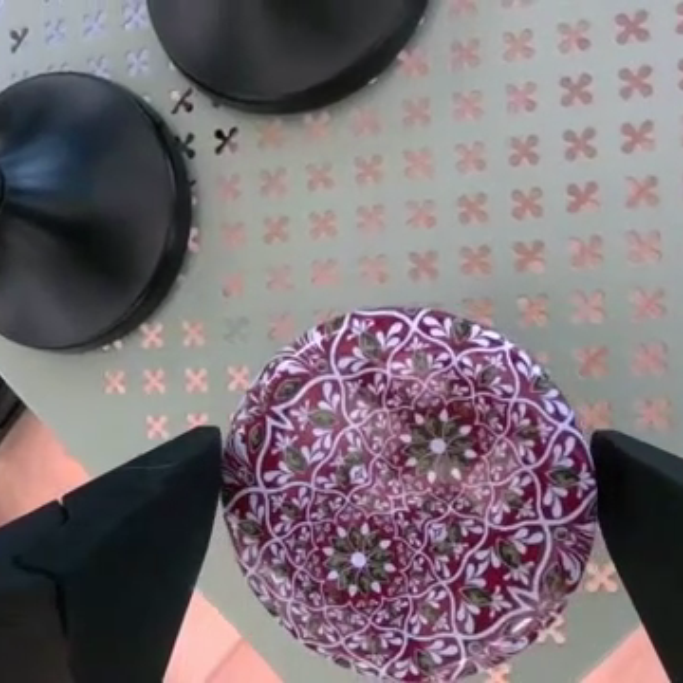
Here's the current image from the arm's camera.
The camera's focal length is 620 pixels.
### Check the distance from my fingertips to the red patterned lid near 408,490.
0.7 in

